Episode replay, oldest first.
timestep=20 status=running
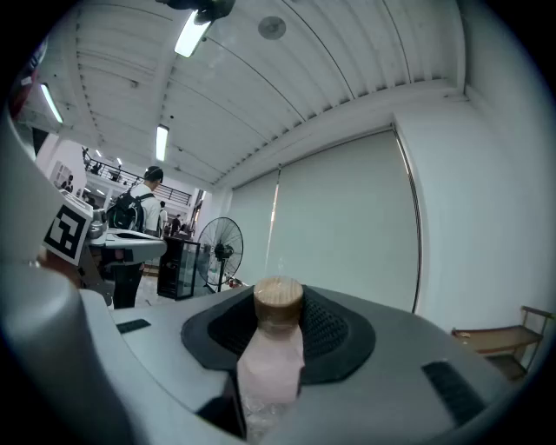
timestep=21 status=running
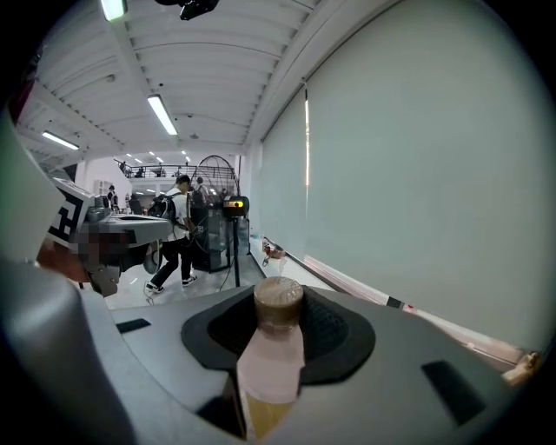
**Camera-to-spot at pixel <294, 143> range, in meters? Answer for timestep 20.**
1.80 m.

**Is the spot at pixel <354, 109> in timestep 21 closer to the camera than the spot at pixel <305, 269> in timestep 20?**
Yes.

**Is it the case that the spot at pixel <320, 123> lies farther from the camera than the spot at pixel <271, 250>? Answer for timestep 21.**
No.

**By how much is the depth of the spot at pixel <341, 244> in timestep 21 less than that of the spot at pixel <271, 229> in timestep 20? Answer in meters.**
1.15 m.

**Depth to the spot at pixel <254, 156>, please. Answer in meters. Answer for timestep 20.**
2.40 m.

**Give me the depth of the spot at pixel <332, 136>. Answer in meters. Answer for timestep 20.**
1.50 m.

